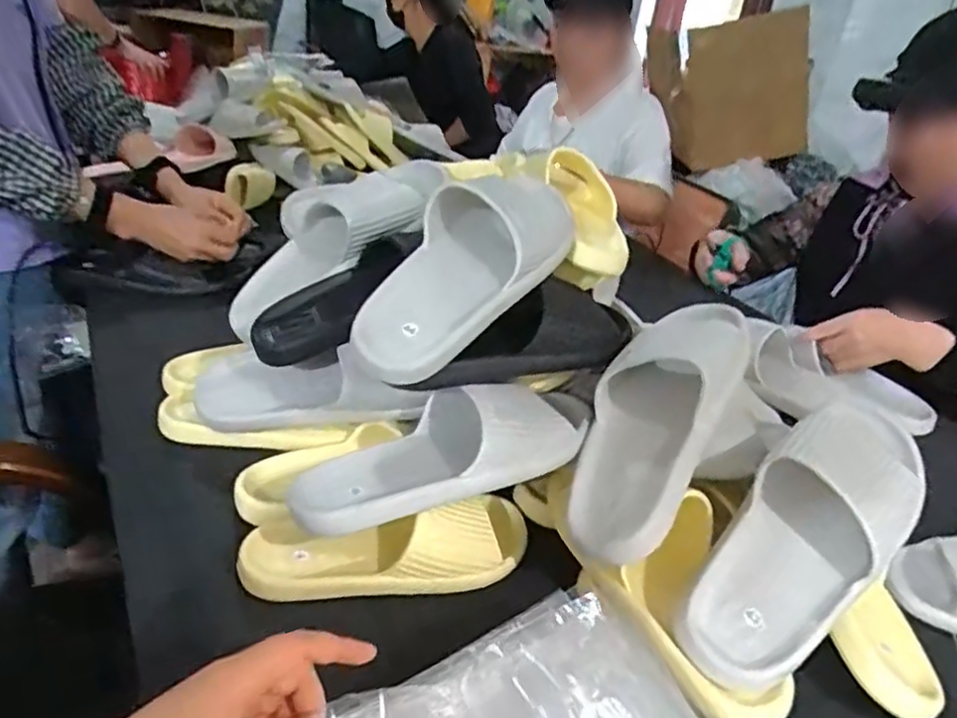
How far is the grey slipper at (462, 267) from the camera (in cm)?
60.0
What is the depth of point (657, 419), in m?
0.545
